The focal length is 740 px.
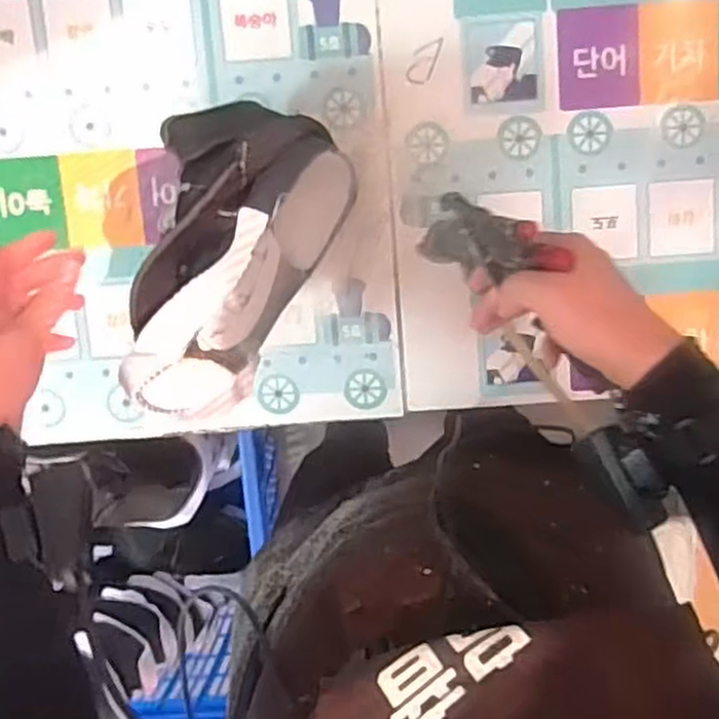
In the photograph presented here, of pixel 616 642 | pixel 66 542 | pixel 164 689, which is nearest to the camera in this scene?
pixel 616 642

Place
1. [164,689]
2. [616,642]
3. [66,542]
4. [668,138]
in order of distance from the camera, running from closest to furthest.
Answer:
[616,642] → [66,542] → [668,138] → [164,689]

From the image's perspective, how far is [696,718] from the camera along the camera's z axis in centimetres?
27.2

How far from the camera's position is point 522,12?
0.652 m

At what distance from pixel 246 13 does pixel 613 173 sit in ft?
1.191

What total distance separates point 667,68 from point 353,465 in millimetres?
751

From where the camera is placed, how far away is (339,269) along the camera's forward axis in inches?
27.38

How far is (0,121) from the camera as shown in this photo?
706 millimetres

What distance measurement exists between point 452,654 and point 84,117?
585 millimetres

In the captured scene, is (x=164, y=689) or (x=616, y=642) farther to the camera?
(x=164, y=689)

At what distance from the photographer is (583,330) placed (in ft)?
1.442

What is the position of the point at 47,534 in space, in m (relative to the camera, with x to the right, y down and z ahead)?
(-0.179, 0.102, 0.442)

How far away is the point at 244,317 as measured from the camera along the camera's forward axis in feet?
2.080

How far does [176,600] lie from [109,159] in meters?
0.861

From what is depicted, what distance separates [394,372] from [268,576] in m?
0.227

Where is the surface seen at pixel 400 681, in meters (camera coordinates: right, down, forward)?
(0.021, 0.157, 0.355)

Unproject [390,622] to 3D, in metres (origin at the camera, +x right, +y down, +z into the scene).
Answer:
(0.020, 0.154, 0.427)

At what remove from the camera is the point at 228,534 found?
1505 millimetres

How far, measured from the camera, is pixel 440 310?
0.695 meters

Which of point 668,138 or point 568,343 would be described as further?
point 668,138

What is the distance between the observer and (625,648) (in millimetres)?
314

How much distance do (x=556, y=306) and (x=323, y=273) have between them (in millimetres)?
298

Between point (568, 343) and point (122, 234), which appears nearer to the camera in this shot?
point (568, 343)
